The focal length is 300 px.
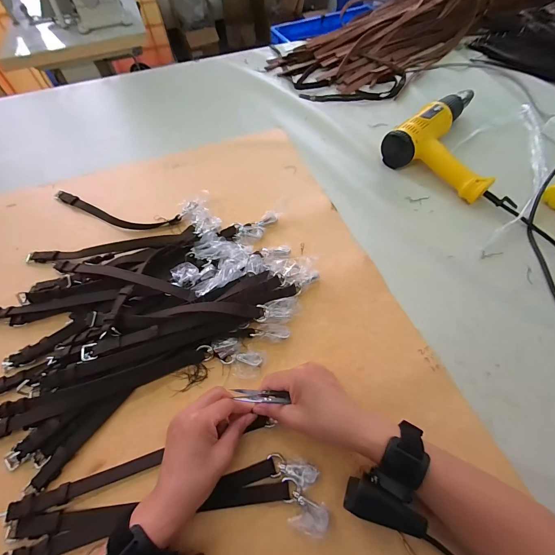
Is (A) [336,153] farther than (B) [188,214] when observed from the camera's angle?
Yes

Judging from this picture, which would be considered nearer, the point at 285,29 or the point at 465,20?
the point at 465,20

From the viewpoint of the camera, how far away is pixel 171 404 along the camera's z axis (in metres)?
0.37

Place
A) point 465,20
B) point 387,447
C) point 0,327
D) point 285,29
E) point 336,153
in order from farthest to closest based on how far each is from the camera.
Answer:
point 285,29, point 465,20, point 336,153, point 0,327, point 387,447

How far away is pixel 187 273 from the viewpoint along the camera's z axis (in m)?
0.46

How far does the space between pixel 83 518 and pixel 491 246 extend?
64.6 centimetres

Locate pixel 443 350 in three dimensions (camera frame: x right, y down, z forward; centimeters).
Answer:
(22.4, 9.8, 40.6)

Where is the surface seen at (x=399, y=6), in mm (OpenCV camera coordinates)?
(334, -738, 842)

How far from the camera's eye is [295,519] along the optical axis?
297 mm

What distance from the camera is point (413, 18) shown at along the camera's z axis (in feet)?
2.69

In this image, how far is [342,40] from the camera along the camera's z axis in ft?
2.77

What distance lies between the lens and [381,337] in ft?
1.33

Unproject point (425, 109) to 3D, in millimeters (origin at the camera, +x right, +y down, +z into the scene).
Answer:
(289, -326, 597)

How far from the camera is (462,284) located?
45.3cm

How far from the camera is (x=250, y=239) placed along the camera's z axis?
0.51 meters

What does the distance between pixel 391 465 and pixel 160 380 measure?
286 millimetres

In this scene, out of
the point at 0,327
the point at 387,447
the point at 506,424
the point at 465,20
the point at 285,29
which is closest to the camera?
the point at 387,447

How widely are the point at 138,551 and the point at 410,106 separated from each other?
2.928ft

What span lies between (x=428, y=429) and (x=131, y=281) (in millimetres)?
430

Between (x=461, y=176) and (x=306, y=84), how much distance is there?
0.48 m

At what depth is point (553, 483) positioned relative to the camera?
295 mm

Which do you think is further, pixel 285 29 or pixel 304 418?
pixel 285 29

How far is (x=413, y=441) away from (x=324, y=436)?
0.09m
